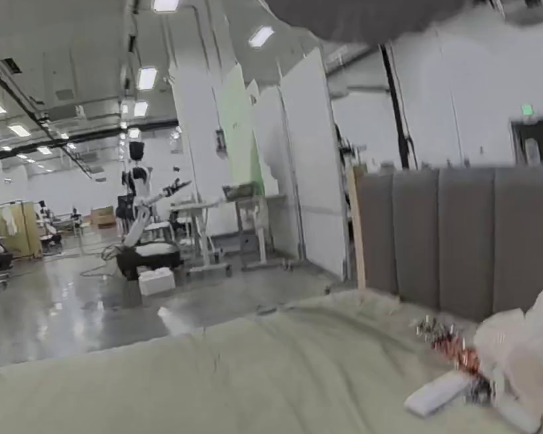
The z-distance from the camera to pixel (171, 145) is 7.0 m.
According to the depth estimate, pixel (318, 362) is 0.7 m from the camera.
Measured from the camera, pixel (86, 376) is 0.7 m away.
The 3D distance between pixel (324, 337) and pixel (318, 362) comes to 0.1 m.
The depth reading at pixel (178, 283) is 3.6 m.
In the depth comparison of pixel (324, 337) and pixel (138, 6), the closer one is pixel (324, 337).
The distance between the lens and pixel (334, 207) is 2.9 m.
